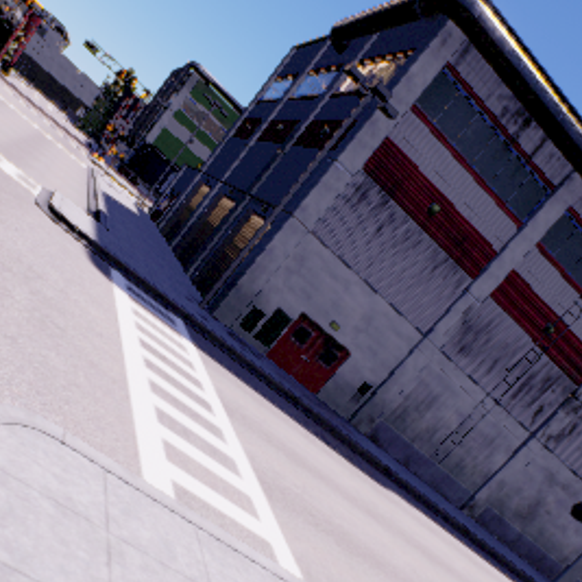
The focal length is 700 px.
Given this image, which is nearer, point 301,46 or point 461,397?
point 461,397

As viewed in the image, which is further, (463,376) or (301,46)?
(301,46)

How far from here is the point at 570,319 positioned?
32.7m

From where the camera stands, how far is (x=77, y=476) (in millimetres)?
6470

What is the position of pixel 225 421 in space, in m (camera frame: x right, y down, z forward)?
(-1.41, 2.82, 14.54)

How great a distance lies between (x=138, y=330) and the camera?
16295 mm

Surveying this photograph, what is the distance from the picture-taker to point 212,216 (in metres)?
41.4

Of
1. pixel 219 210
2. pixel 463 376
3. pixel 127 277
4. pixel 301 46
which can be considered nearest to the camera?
pixel 127 277

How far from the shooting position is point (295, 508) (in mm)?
12435

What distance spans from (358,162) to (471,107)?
4912 millimetres

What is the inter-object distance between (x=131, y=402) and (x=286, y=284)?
18.1 m

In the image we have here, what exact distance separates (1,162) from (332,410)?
52.3ft

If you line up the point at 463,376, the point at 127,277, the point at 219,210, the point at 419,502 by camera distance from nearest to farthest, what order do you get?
1. the point at 127,277
2. the point at 419,502
3. the point at 463,376
4. the point at 219,210

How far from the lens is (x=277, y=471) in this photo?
14.0 meters

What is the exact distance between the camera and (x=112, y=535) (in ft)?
19.4

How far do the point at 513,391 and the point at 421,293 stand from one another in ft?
22.7

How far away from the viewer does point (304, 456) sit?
57.6 ft

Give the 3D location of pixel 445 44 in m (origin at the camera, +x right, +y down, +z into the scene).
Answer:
(5.42, -8.49, 28.25)

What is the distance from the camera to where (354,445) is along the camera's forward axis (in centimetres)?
2588

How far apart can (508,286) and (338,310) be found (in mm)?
7599

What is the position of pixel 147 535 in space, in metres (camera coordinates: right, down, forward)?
(-1.41, 2.39, 6.42)

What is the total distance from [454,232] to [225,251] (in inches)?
419

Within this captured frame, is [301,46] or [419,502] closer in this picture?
[419,502]
